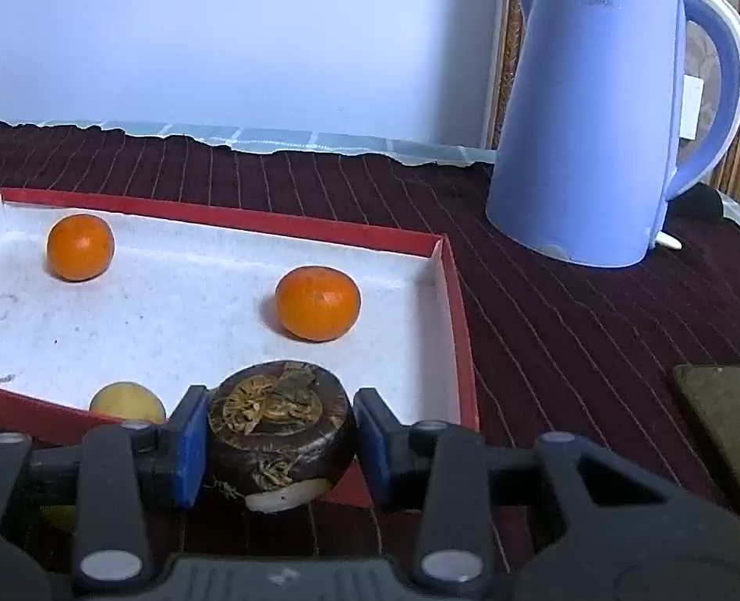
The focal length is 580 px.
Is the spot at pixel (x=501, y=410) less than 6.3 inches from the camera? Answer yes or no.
No

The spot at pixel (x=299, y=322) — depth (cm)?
29.2 centimetres

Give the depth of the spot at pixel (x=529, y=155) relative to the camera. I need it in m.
0.436 metres

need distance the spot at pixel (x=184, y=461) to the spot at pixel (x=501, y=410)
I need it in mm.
205 millimetres

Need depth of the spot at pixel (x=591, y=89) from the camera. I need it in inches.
15.3 inches

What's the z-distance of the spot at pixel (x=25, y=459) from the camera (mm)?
74 millimetres

